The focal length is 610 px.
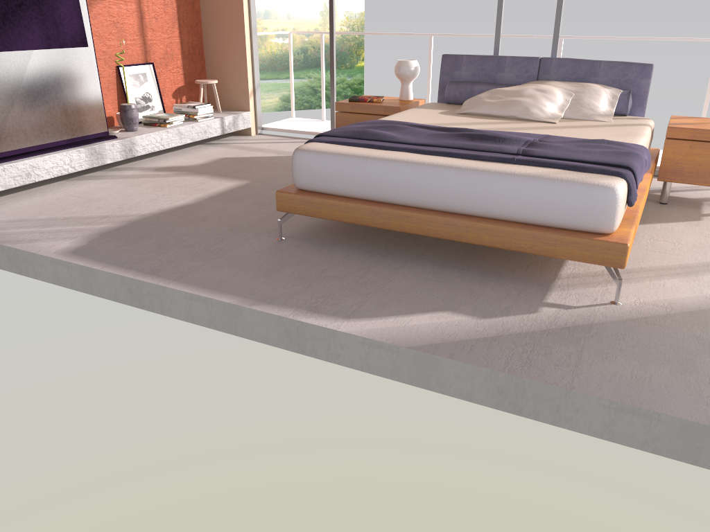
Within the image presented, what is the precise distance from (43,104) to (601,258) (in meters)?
4.18

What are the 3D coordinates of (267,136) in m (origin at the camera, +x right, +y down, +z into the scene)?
(-0.98, -1.46, 6.92)

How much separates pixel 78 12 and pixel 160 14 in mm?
1411

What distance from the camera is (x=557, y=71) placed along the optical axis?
4.91 m

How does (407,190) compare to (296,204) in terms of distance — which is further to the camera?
(296,204)

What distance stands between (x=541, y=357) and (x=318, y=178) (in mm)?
1681

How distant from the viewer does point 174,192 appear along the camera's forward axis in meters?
4.77

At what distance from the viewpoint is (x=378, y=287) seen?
3.12 metres

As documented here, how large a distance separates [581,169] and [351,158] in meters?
1.20

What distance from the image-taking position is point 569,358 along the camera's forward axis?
2486mm

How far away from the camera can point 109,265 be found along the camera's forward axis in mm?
3389

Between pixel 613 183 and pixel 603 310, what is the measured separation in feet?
1.95

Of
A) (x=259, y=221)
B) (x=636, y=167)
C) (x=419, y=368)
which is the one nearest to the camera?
(x=419, y=368)

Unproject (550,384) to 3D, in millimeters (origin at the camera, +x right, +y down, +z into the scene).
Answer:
(735, 445, 2317)

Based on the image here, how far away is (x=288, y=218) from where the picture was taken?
3740 mm

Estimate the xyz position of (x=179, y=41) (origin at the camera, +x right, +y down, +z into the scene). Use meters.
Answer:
(-1.85, -2.37, 6.48)

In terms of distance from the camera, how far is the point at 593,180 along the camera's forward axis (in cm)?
290

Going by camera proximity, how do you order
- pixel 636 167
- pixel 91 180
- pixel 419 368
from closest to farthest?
pixel 419 368 < pixel 636 167 < pixel 91 180

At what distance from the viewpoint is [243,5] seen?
6.42 metres

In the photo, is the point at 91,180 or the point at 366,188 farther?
the point at 91,180

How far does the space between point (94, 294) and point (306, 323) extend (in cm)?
140

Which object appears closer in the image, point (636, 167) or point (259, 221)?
point (636, 167)

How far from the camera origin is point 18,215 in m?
4.23
